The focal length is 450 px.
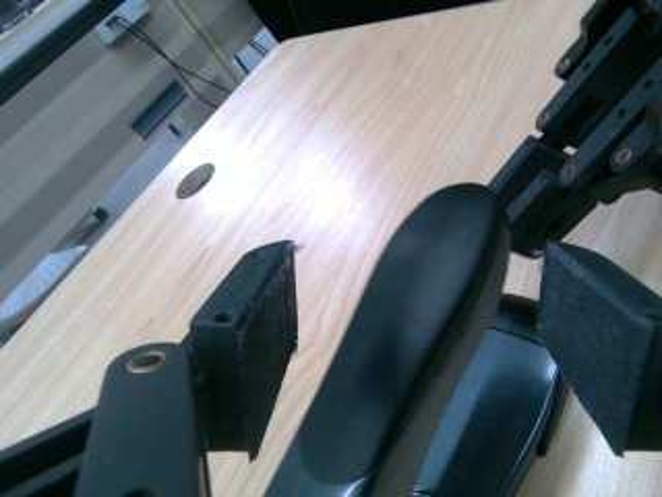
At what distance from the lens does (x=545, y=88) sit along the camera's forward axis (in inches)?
11.65

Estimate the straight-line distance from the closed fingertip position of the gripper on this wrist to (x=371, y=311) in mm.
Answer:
18

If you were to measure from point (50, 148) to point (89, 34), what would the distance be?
0.330m

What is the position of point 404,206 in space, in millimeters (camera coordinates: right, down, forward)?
(49, -28, 297)

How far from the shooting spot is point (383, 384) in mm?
109

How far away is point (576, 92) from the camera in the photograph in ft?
0.497

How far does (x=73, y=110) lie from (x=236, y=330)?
4.863 ft

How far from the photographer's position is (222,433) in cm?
7.7

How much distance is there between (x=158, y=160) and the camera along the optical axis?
2173 mm

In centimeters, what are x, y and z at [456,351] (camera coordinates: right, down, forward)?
(3.2, 2.6, 11.3)

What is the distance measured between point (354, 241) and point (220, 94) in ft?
4.691

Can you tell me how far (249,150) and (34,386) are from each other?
0.276 meters

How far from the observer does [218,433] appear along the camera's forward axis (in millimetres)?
77

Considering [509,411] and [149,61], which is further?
[149,61]

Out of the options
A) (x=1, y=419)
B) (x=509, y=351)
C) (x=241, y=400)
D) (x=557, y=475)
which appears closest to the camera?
(x=241, y=400)

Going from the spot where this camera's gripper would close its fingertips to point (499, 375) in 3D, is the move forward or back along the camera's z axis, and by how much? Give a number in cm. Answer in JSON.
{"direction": "forward", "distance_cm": 7.1}

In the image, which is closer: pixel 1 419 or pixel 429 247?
pixel 429 247

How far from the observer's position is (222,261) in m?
0.365

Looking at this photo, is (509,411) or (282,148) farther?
(282,148)

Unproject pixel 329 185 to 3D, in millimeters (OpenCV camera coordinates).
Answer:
(0, -49, 353)

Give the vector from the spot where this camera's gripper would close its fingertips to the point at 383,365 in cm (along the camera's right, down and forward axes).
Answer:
(-0.7, 2.2, 0.0)

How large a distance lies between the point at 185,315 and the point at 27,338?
20.7cm

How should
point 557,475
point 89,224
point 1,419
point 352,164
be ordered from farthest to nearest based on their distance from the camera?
point 89,224 > point 1,419 > point 352,164 > point 557,475

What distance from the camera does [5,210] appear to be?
126.2 cm

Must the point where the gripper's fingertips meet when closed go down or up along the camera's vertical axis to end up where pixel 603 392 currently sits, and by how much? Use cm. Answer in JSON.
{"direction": "down", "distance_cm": 1.8}

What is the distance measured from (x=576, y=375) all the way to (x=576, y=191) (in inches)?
3.74

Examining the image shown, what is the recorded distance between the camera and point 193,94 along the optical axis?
152.5 centimetres
